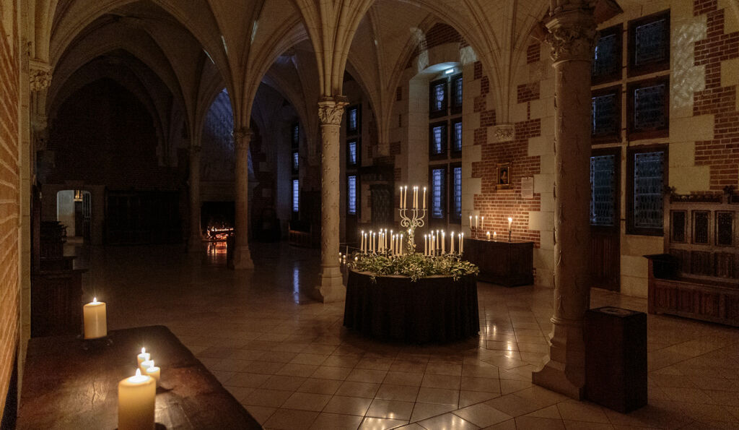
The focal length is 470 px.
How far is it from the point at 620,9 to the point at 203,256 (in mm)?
11992

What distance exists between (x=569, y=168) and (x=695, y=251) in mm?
3980

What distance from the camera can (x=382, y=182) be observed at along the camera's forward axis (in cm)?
1266

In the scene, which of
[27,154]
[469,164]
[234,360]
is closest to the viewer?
[27,154]

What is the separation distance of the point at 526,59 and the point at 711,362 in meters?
6.35

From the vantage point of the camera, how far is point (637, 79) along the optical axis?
24.5ft

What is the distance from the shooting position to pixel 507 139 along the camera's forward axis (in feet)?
30.6

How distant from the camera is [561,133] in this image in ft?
12.7

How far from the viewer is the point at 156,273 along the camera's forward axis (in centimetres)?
1013

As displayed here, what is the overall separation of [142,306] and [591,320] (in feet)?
20.1

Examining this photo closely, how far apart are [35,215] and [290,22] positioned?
247 inches

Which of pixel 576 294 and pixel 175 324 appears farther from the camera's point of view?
pixel 175 324

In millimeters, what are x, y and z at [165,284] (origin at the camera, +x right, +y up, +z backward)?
(-3838, -1304, -8758)

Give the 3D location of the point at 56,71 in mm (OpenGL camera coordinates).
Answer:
(-8809, 4044, -13102)

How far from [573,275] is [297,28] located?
27.1ft

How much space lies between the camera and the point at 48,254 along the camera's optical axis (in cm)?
898

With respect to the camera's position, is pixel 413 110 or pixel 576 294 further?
pixel 413 110

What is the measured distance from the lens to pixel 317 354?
15.4 feet

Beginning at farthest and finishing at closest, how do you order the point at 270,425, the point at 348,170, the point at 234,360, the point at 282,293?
the point at 348,170 → the point at 282,293 → the point at 234,360 → the point at 270,425

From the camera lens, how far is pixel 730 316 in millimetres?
5656

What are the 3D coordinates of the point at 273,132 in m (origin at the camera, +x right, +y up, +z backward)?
(-3.90, 3.35, -18.95)

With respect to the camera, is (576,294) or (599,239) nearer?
(576,294)

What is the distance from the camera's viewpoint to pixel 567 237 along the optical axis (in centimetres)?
383
